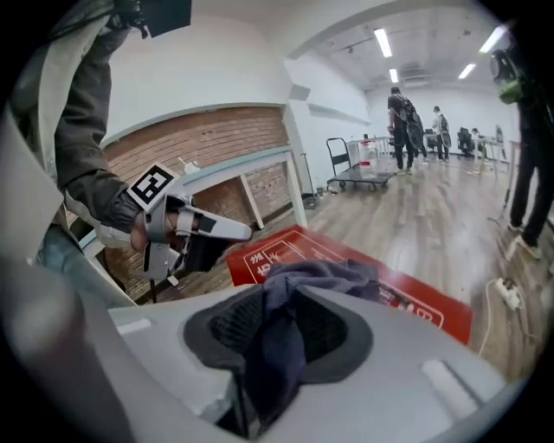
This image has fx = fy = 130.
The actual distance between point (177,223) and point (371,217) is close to 1.42 m.
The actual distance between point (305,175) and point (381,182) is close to 1.06 m.
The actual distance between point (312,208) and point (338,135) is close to 2.32 m.
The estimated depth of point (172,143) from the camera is 0.89 m.
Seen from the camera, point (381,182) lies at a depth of 1.41 m.
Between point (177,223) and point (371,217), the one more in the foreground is point (177,223).
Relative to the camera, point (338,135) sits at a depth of 2.62 m.
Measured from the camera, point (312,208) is 1.68 m away.
